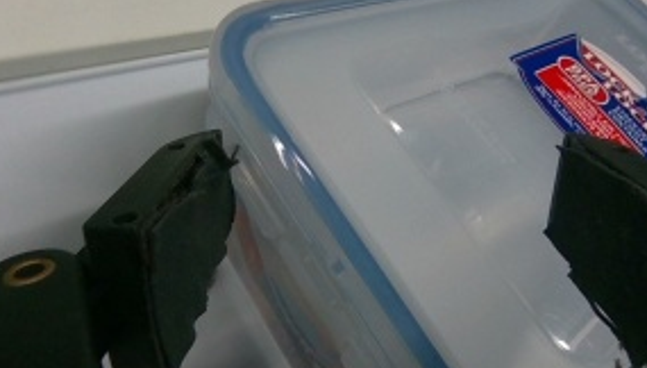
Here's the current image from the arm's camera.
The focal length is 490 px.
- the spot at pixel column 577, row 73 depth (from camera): 14cm
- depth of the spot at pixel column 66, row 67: 16cm
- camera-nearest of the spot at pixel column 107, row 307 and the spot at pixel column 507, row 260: the spot at pixel column 107, row 307
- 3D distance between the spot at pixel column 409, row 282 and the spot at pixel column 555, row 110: 7cm
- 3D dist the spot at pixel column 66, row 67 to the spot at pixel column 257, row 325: 10cm
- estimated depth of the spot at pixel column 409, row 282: 9cm
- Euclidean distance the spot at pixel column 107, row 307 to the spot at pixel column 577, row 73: 14cm
